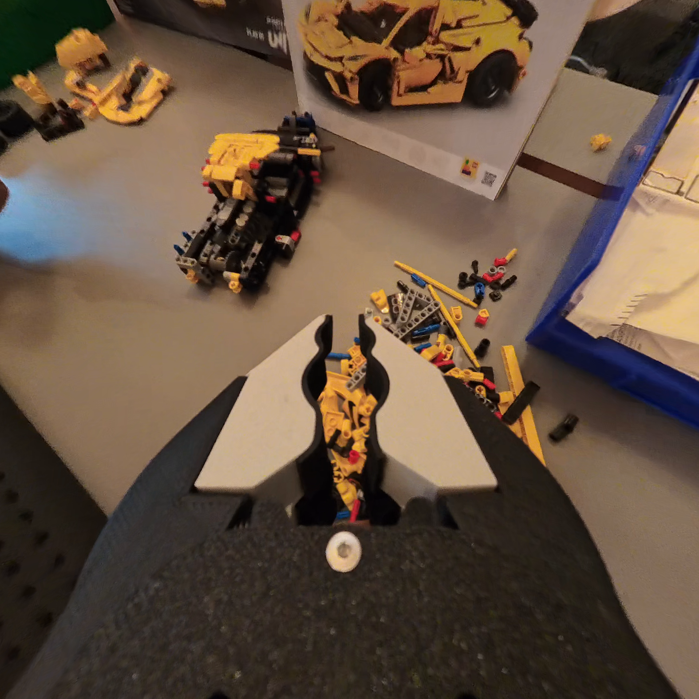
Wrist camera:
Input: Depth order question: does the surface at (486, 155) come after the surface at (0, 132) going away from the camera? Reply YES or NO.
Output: NO
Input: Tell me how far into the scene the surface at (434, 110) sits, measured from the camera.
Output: Roughly 27.8 cm from the viewpoint.
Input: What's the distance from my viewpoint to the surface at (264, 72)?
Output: 41.1 cm, roughly.
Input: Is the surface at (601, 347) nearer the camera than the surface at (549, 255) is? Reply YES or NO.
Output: YES
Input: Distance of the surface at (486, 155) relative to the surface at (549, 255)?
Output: Roughly 11.2 cm in a straight line.
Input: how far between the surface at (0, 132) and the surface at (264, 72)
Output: Just about 36.9 cm.
